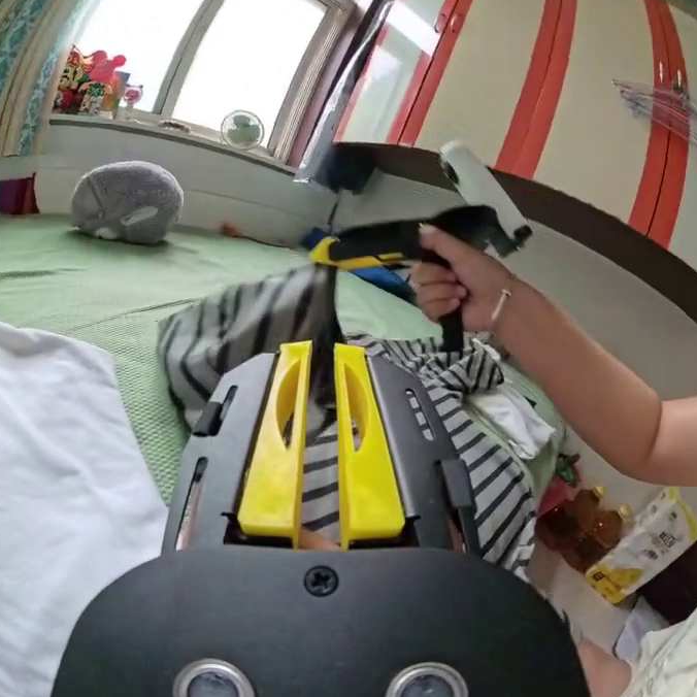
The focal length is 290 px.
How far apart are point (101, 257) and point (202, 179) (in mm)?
814

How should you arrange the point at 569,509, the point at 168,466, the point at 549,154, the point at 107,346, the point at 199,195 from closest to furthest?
the point at 168,466
the point at 107,346
the point at 549,154
the point at 569,509
the point at 199,195

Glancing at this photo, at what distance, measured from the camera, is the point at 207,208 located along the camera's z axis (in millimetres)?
1326

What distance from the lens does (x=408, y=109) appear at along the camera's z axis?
0.962m

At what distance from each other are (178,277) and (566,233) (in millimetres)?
1455

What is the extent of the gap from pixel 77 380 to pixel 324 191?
1789 millimetres

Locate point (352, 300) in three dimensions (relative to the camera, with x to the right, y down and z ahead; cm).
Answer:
(1.5, -18.1, 107.6)

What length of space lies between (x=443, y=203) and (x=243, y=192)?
42.05 inches

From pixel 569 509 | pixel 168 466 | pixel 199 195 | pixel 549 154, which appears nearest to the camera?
pixel 168 466

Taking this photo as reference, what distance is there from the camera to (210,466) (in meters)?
0.068

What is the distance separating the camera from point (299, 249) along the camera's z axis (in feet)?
5.256

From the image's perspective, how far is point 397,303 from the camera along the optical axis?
1.304 m

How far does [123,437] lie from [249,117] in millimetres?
1753

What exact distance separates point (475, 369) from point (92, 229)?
1388 mm

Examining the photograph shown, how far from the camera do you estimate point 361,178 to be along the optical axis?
5.148 feet

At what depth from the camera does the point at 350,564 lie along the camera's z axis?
0.047 meters

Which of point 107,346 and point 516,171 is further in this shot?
point 516,171

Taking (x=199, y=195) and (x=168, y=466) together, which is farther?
(x=199, y=195)

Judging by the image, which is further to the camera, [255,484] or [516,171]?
[516,171]

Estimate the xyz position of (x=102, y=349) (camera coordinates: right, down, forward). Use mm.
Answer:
(-406, -4, 371)

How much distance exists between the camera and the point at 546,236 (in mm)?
1048

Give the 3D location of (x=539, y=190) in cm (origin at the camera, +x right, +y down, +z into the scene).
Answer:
(65.9, -54.2, 78.9)

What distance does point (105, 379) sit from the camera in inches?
10.50
